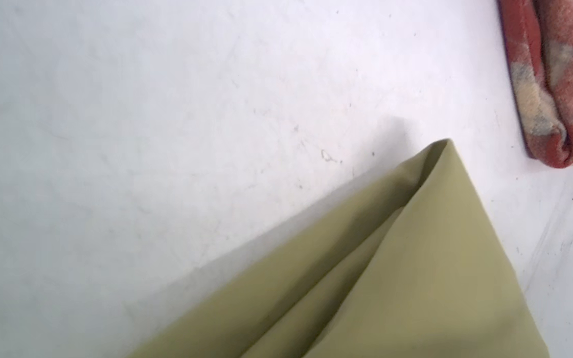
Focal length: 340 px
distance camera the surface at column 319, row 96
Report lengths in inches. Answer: ~4.8 inches
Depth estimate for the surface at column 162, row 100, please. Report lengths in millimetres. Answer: ~91 millimetres
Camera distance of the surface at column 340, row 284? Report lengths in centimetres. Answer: ~10.5 centimetres
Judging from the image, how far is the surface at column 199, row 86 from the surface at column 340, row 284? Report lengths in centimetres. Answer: ~6.7 centimetres
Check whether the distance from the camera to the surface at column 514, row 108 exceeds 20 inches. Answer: no
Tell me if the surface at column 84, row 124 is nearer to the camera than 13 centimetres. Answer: yes
